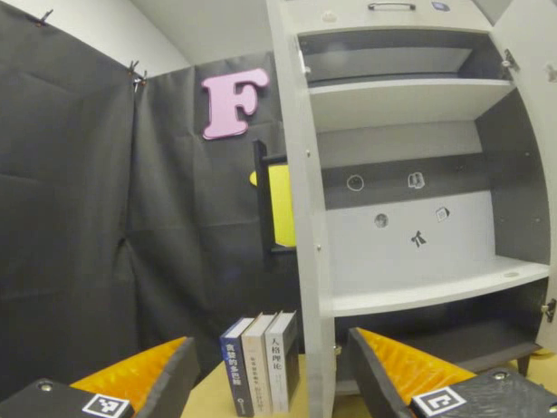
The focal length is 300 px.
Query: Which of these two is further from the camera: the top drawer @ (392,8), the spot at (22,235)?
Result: The spot at (22,235), by depth.
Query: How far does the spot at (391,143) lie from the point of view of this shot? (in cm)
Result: The spot at (391,143) sits about 34 cm away.
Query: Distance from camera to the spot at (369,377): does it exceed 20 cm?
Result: No.
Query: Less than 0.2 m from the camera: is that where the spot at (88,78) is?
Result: No.
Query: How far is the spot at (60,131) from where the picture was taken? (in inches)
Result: Close to 13 in.
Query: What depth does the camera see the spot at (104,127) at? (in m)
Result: 0.41 m.
